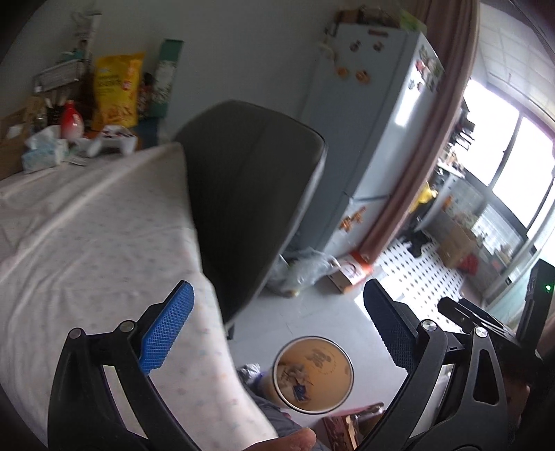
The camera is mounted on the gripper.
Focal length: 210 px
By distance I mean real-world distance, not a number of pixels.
**Question:** How far is point (449,231) from point (441,219)?
**Answer:** 19.2 cm

**Question:** does point (206,159) sit further than 30 cm away from the lens
**Answer:** yes

**Question:** the depth at point (441,219)?
**Answer:** 219.2 cm

**Question:** Distance between point (117,212) and point (318,296) please
**Answer:** 111.1 cm

**Question:** What's the z-distance of point (449,231) from the camera?
**Answer:** 208.9 cm

**Question:** distance camera point (257,308)
**Answer:** 101.1 cm

**Question:** How far does the camera sit from point (318,296)?
**Answer:** 117.1 cm

